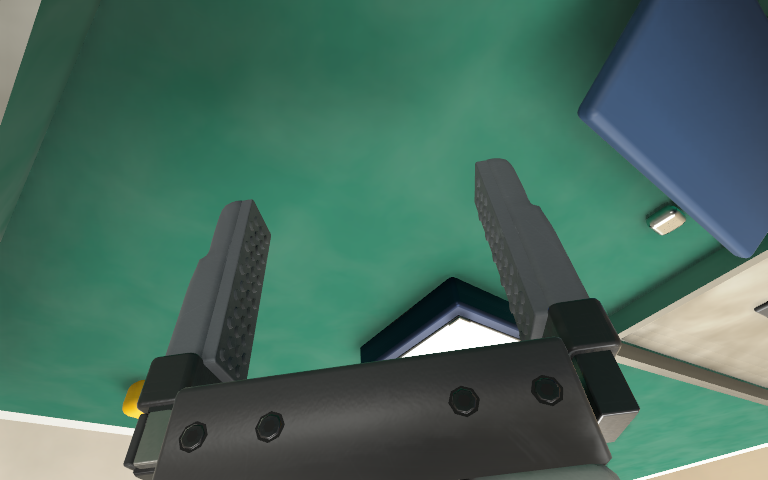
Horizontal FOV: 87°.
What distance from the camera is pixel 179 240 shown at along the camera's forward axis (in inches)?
8.12

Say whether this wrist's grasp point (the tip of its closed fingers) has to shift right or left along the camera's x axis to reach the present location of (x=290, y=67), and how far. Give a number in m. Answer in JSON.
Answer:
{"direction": "left", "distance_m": 0.029}

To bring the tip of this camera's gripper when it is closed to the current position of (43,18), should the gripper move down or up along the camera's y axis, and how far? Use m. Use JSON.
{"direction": "up", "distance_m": 0.039}

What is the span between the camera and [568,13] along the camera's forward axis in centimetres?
14.1

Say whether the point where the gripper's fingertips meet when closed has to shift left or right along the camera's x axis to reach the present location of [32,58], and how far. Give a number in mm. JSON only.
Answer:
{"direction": "left", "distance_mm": 83}

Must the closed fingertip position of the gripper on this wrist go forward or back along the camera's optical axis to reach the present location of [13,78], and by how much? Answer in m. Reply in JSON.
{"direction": "back", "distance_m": 0.031}

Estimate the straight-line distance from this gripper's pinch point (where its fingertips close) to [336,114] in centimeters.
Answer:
5.1

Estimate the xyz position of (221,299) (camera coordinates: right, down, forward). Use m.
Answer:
(-0.040, 0.015, 0.099)

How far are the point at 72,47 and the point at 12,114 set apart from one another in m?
0.03

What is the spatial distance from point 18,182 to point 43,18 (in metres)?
0.10

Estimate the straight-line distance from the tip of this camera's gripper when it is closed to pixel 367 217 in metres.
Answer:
0.07

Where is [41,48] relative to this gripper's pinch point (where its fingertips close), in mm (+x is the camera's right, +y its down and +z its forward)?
(-83, -36, -26)

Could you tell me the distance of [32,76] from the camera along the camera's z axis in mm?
109

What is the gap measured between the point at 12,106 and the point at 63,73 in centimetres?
3.5

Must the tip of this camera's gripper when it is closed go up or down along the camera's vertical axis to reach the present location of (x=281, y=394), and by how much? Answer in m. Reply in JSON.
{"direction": "down", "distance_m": 0.039}

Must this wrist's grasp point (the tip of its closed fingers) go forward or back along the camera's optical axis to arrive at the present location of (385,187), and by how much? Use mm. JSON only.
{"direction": "forward", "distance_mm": 61}

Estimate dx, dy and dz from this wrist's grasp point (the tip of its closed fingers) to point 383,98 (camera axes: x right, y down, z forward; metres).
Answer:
(0.005, -0.043, 0.029)

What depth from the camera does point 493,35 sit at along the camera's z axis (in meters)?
0.14

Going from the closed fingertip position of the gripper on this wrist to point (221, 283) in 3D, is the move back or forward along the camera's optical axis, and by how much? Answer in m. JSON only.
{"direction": "back", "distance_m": 0.027}

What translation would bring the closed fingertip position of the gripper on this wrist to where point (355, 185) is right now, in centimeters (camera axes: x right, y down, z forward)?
(-0.8, -1.3, 5.9)
